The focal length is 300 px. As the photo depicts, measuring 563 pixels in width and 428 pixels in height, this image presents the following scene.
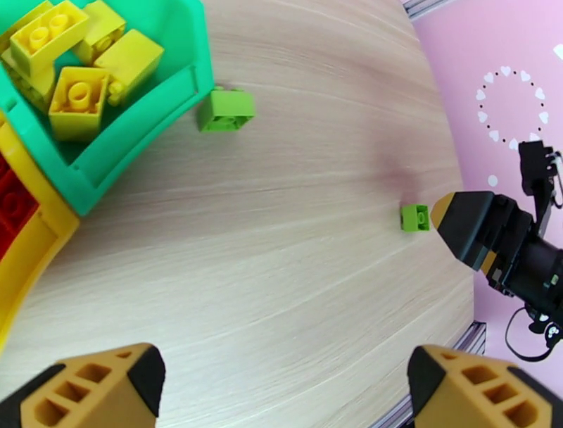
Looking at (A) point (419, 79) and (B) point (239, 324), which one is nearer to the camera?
(B) point (239, 324)

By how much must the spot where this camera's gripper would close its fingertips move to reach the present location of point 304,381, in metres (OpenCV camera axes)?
(0.015, 0.094, 0.142)

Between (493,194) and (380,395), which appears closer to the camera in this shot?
(493,194)

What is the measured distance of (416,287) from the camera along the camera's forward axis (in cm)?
33.5

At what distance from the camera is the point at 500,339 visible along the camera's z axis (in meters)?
0.476

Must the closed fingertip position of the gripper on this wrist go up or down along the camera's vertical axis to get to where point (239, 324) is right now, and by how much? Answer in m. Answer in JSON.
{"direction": "down", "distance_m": 0.029}

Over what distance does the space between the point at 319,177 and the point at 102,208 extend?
181 millimetres

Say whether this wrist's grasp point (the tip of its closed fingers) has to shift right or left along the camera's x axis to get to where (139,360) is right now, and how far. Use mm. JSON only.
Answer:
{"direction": "left", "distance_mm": 47}

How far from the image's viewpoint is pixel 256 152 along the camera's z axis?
230mm

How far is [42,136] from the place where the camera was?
84 mm

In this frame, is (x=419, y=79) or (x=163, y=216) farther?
(x=419, y=79)

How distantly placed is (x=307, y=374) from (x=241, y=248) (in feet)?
0.420

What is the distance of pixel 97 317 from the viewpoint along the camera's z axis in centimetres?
15.2

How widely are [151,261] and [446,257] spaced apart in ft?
1.285

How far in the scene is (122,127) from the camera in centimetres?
13.2

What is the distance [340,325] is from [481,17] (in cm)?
63.9

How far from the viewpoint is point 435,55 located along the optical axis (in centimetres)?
50.6

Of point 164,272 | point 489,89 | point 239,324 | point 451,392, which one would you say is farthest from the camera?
point 489,89

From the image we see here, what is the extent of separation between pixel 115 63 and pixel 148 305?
0.514ft

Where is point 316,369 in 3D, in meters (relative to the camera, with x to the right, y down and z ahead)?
(0.029, 0.135, 0.240)

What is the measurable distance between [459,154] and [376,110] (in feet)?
1.055

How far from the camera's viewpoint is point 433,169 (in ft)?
1.286

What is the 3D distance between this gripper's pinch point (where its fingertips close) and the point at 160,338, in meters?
0.123

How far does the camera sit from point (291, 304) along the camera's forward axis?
233mm

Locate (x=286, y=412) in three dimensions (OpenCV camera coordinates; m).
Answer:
(0.002, 0.169, 0.218)

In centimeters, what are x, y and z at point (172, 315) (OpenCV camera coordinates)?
(-7.5, 6.4, 18.1)

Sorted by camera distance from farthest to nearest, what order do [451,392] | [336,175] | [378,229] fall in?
[378,229] > [336,175] > [451,392]
